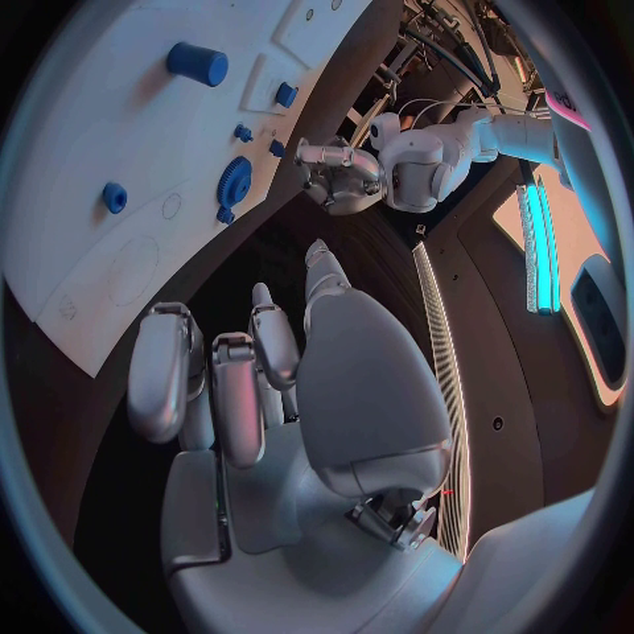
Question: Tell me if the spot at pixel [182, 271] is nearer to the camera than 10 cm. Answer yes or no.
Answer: No.

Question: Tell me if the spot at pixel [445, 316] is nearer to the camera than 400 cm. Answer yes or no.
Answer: Yes.

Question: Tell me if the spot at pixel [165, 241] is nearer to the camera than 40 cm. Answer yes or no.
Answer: Yes.

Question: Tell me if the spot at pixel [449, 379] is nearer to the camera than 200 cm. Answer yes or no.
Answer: Yes.

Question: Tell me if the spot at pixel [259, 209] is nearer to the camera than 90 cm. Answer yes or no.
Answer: Yes.

